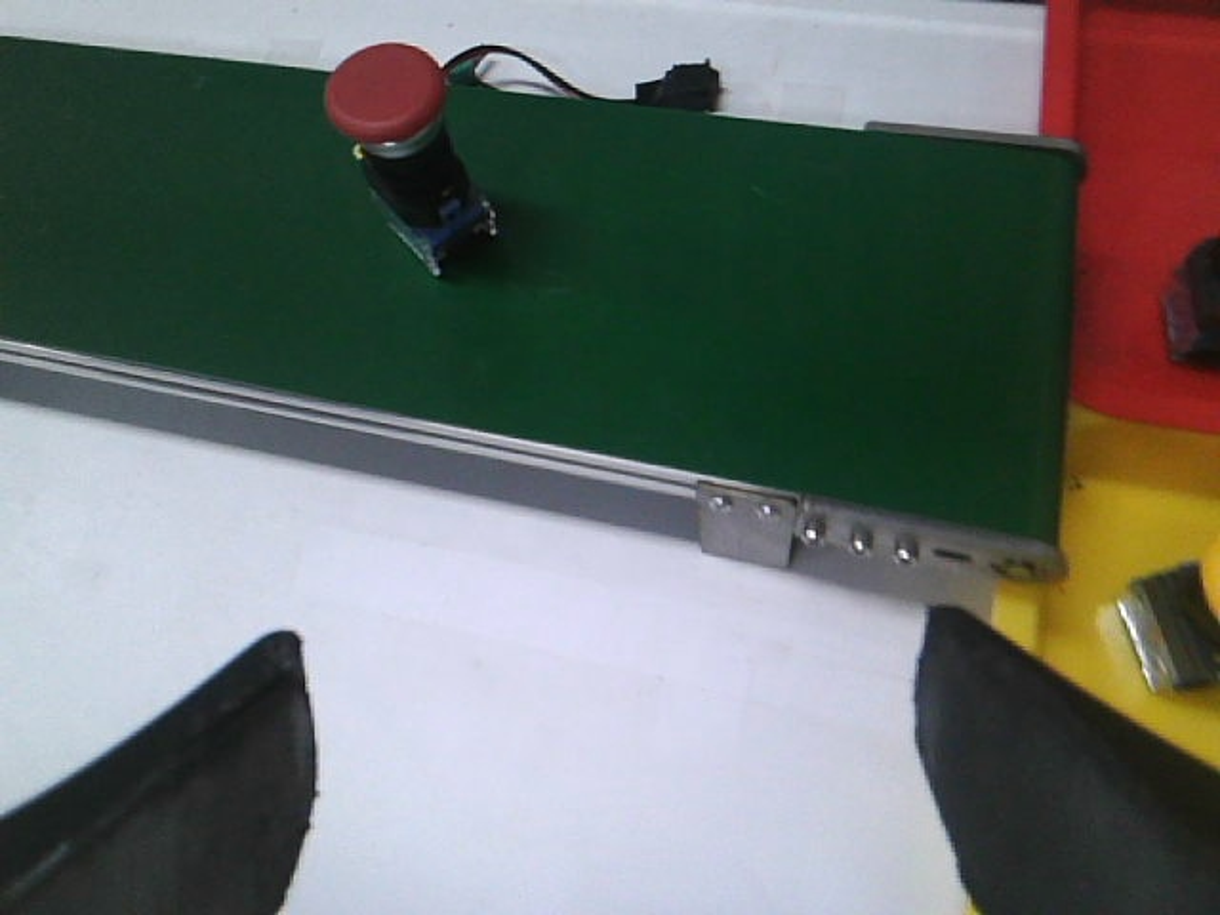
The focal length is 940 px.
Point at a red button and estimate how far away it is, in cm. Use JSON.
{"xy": [387, 90], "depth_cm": 27.3}
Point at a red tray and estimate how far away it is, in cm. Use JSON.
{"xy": [1133, 67], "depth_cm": 43.8}
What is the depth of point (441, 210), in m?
0.314
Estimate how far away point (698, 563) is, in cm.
36.3
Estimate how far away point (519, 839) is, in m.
0.328
